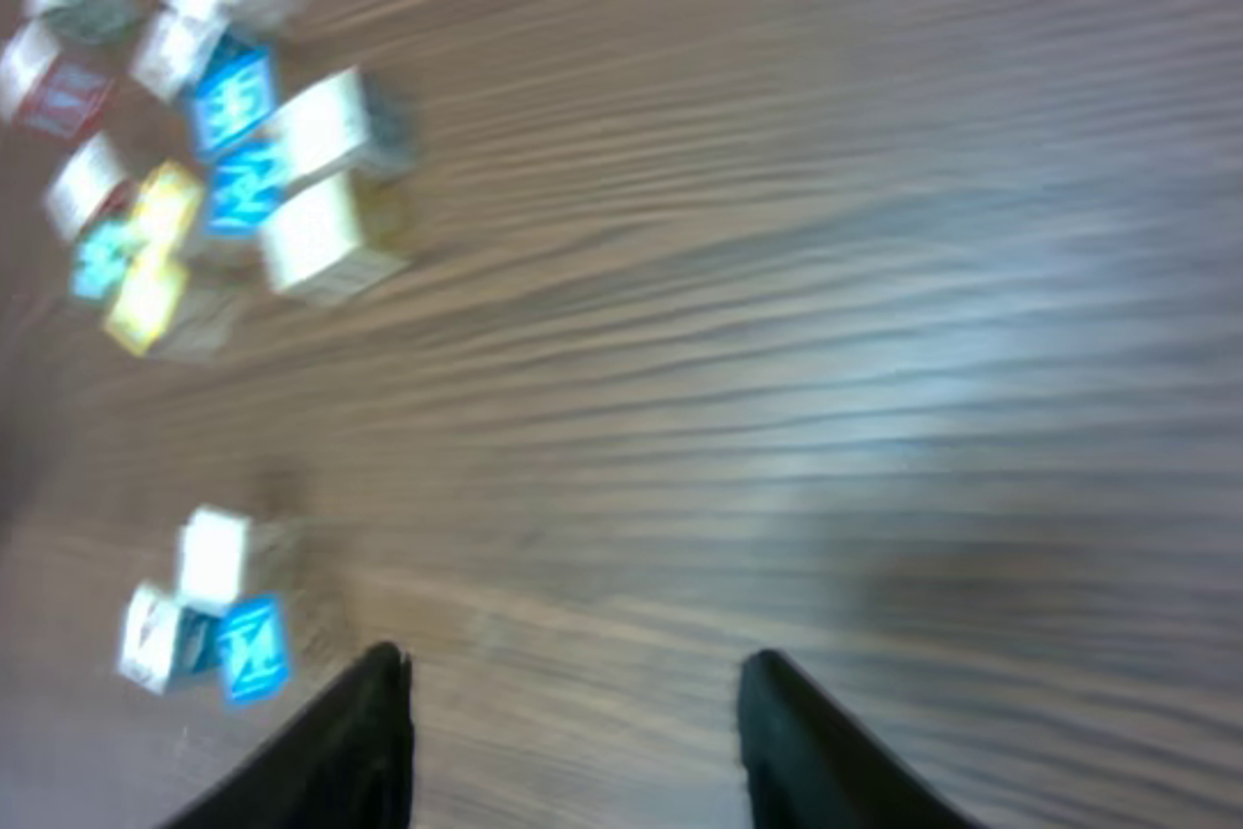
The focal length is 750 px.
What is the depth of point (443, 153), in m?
0.271
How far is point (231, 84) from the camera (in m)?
0.279
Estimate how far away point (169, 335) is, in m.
0.299
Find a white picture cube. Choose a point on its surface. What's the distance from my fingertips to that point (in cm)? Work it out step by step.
Where the fingertips would meet: pixel (592, 685), depth ≈ 9.5 cm
White picture cube: pixel (337, 125), depth ≈ 25.4 cm
Forward = object depth - fingertip depth = 25.4 - 9.5 = 15.9 cm
Right of the fingertips ≈ -8.8 cm
Down from the fingertips ≈ -13.3 cm
Straight-line distance = √(forward² + right² + down²) = √(15.9² + (-8.8)² + (-13.3)²) = 22.5 cm
